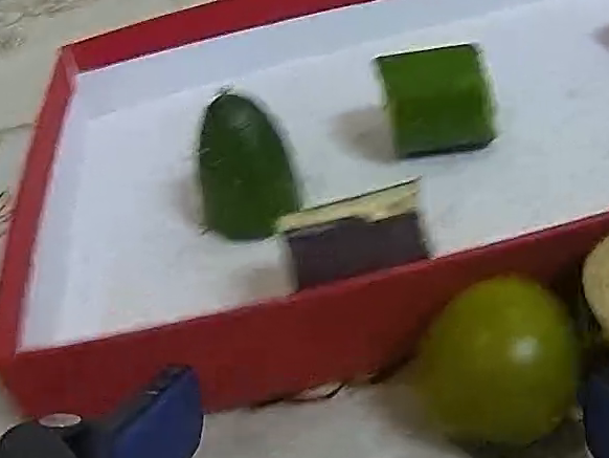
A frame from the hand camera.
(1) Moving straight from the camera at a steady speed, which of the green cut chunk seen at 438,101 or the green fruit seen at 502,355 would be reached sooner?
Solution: the green fruit
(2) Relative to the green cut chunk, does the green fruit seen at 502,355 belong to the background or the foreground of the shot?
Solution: the foreground
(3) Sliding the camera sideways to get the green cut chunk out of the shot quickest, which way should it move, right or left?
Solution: left
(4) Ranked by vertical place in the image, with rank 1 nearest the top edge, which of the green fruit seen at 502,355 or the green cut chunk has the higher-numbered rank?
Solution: the green fruit
